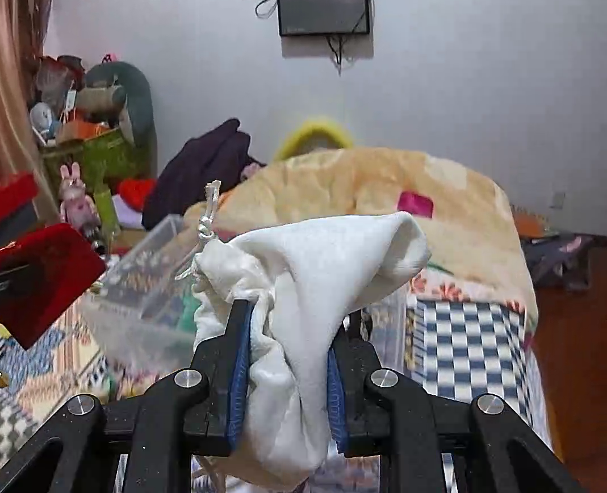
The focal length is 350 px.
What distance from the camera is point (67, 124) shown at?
4.384ft

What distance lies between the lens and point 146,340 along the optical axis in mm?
245

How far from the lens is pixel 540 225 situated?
1.313 m

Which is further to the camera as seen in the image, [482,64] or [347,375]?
[482,64]

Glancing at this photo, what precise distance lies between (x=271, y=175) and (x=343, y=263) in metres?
0.856

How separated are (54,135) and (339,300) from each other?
1900mm

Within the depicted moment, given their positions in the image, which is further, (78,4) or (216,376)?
(78,4)

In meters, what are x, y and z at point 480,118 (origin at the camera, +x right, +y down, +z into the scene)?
(0.824, -0.572, 1.399)

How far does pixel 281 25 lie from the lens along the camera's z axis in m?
1.308

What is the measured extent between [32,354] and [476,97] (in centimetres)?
171.4

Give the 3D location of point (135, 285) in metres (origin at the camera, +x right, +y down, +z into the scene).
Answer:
(-0.165, 0.041, 0.319)

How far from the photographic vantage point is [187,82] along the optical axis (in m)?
1.593

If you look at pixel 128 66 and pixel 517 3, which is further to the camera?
pixel 128 66

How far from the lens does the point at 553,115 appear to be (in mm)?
1282

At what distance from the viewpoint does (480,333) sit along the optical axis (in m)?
0.302

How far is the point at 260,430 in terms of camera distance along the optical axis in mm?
92

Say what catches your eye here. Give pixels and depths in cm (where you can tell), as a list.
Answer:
- white drawstring bag (313,282): 10.7 cm
- clear plastic bin (146,282)
- patterned bedspread (467,339): 29.9 cm

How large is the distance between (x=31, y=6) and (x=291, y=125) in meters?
1.769
